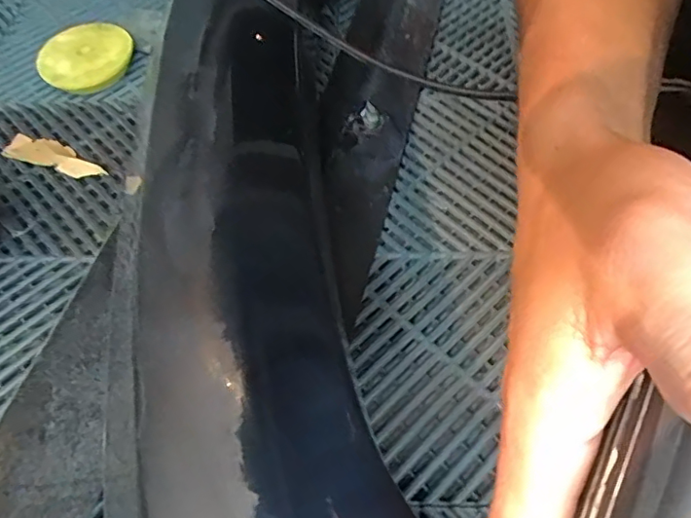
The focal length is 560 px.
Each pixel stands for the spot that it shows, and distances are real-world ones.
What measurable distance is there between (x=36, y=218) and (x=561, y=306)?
1.702ft

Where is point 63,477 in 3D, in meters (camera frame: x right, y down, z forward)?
(-0.176, 0.137, 0.351)

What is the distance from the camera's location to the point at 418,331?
0.45 metres

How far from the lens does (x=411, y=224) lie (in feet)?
1.67

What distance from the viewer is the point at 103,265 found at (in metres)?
0.44

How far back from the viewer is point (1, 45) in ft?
2.22

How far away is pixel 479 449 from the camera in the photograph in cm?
39.2

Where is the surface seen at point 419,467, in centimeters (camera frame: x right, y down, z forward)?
(5.2, 14.5, 38.9)

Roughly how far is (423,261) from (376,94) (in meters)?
0.20

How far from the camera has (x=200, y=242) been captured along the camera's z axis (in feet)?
1.18

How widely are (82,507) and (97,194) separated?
30.5cm

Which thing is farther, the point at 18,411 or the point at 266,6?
the point at 266,6

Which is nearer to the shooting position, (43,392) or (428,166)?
(43,392)

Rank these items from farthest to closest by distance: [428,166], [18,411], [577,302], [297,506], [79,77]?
1. [79,77]
2. [428,166]
3. [18,411]
4. [297,506]
5. [577,302]

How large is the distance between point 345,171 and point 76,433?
314mm

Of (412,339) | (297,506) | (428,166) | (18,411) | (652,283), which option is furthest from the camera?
(428,166)

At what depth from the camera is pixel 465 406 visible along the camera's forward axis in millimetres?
410

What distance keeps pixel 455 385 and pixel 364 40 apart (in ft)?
1.25

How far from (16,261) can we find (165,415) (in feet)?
0.92

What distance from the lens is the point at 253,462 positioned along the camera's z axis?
297mm

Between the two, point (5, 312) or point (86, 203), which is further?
point (86, 203)

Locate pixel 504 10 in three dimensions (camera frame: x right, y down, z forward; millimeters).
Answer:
(184, -288, 649)

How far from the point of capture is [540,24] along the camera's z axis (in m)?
0.22
